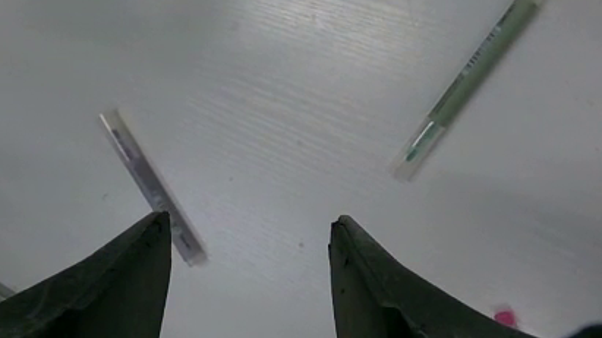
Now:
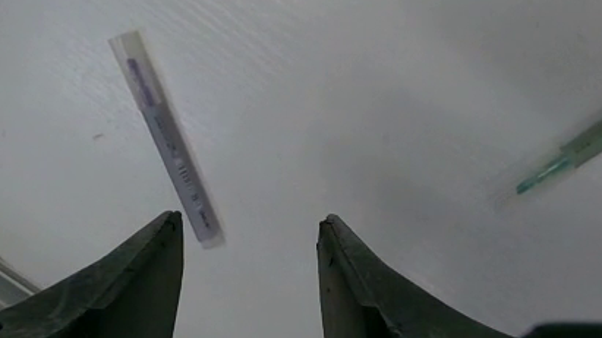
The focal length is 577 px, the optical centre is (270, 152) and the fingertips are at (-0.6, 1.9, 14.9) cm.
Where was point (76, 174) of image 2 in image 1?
[94, 229]
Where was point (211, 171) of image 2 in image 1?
[189, 202]
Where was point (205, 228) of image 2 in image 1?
[186, 248]
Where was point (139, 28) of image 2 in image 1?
[118, 107]
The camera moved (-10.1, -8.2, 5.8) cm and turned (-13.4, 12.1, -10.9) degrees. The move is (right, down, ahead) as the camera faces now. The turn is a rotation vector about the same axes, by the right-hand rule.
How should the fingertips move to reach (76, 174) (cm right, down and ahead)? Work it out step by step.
Match in image 1: (94, 229)
Lens distortion: small
Corrected for the turn = (94, 229) rotated by (13.4, -12.1, 10.9) degrees = (-51, 44)
Shift in y = 44 - 174 = -130 px
Pixels from centre = 44 - 152 = -108 px
Depth = (focal length * move down - pixels from centre * move ahead) / shift = (577 * (-8.2) - (-108) * 5.8) / (-130) = (-4731.4 - (-626.4)) / (-130) = -4105 / (-130) = 31.6 cm
Right of the camera = (x - centre x) * depth / focal length = (76 - 270) * 31.6 / 577 = -10.6 cm
Down from the camera = (y - centre y) * depth / focal length = (174 - 152) * 31.6 / 577 = 1.2 cm
Offset = (right, down, depth) - fingertips = (-10.6, 1.2, 31.6) - (-0.6, 1.9, 14.9) = (-10.0, -0.7, 16.7) cm
Between the fingers? no
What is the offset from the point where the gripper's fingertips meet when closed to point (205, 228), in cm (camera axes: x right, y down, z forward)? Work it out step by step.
Match in image 1: (186, 248)
Lens distortion: small
Corrected for the turn = (186, 248) rotated by (13.4, -12.1, 10.9) degrees = (52, 83)
Shift in x = 52 - 205 = -153 px
Pixels from centre = 52 - 270 = -218 px
Depth = (focal length * move right - pixels from centre * move ahead) / shift = (577 * (-10.1) - (-218) * 5.8) / (-153) = (-5827.7 - (-1264.4)) / (-153) = -4563.3 / (-153) = 29.8 cm
Right of the camera = (x - centre x) * depth / focal length = (205 - 270) * 29.8 / 577 = -3.4 cm
Down from the camera = (y - centre y) * depth / focal length = (228 - 152) * 29.8 / 577 = 3.9 cm
Offset = (right, down, depth) - fingertips = (-3.4, 3.9, 29.8) - (-0.6, 1.9, 14.9) = (-2.8, 2.0, 14.9) cm
Between the fingers? no
